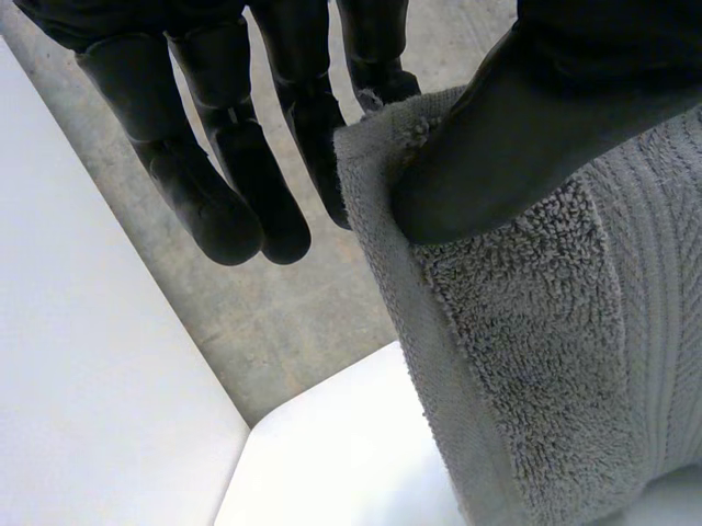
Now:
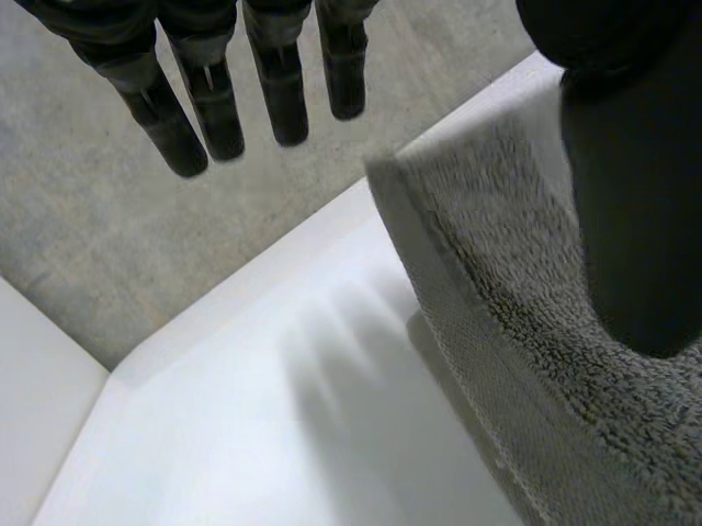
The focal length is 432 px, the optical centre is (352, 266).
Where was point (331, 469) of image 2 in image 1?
out of view
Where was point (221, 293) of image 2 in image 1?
[356, 373]
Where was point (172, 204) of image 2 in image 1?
[325, 289]
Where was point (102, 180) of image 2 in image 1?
[275, 264]
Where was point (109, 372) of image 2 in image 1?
[249, 428]
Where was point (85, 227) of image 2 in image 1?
[254, 300]
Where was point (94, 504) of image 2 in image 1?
out of view
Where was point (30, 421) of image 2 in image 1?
[200, 460]
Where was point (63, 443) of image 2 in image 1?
[219, 485]
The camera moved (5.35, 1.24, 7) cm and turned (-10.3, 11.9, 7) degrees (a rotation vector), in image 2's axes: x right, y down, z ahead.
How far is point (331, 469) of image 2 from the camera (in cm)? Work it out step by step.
Same point in image 1: out of view, so can't triangulate
Estimated depth ≈ 18.0 cm
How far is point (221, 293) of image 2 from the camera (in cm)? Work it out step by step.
Same point in image 1: (356, 373)
Lens distortion: small
Corrected for the turn = (356, 373) rotated by (10.3, -11.9, -7) degrees = (275, 299)
Disparity in x = 275 − 221 = 54 px
Pixels from centre = 275 − 352 = -77 px
Depth = (focal length × move right − pixels from centre × move ahead) / disparity = (432 × 5.35 − (-77) × 7) / 54 = (2311.2 − (-539)) / 54 = 2850.2 / 54 = 52.8 cm
